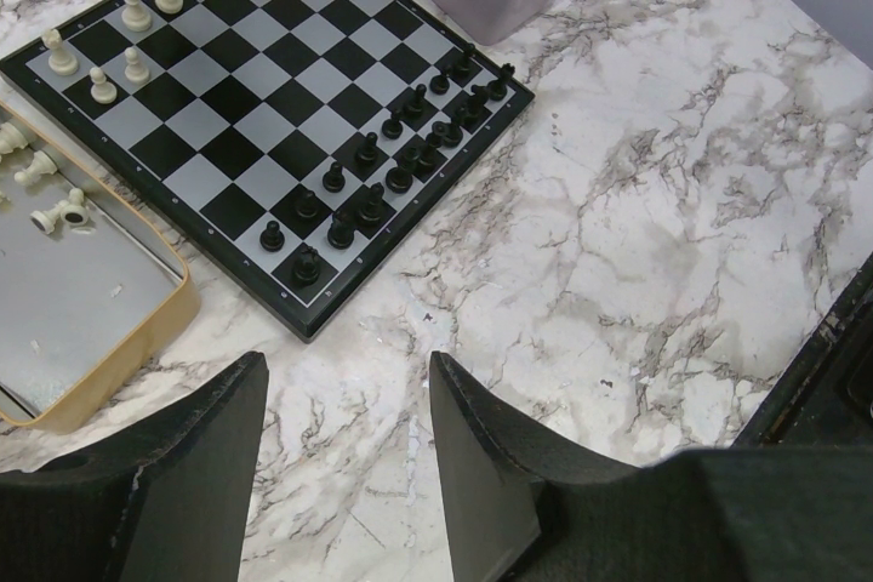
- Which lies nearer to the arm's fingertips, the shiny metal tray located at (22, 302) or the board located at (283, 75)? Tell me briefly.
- Nearer: the shiny metal tray
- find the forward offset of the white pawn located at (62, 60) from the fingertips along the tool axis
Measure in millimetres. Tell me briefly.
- About 267 mm.
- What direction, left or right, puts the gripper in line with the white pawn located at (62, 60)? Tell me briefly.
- Going by the photo, left.
